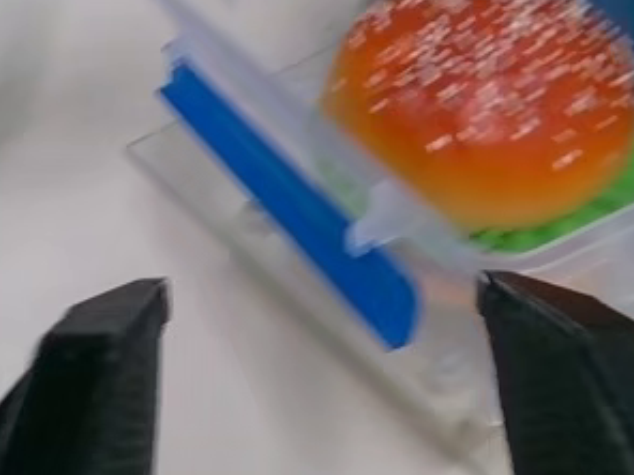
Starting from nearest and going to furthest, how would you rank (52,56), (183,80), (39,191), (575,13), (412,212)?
(412,212), (575,13), (183,80), (39,191), (52,56)

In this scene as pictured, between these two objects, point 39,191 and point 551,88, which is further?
point 39,191

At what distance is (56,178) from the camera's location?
0.379 metres

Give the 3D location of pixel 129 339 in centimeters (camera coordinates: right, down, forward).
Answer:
(-1.8, 0.9, 7.9)

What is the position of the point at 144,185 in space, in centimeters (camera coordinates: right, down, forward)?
(-7.5, -2.3, 36.7)

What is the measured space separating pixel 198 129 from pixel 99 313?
199mm

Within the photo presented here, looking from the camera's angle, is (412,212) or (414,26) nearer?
(412,212)

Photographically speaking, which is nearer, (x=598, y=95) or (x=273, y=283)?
(x=598, y=95)

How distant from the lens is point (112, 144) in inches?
15.56

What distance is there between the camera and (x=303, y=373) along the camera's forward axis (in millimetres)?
277

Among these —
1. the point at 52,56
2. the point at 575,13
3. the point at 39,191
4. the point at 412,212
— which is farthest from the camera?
the point at 52,56

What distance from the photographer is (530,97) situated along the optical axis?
21.8 centimetres

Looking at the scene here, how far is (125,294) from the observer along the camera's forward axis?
0.300ft

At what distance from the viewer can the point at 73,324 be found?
0.260ft

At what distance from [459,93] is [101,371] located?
0.164m

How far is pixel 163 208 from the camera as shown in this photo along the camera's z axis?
35.2cm

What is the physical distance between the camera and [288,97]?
0.768ft

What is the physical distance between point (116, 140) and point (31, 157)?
4.1cm

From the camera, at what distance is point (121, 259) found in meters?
0.331

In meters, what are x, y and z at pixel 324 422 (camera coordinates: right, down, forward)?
(0.002, 0.057, 0.262)

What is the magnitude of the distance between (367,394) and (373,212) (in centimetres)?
8.6

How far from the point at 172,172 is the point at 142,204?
0.077 feet

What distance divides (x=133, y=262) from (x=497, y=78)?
168mm
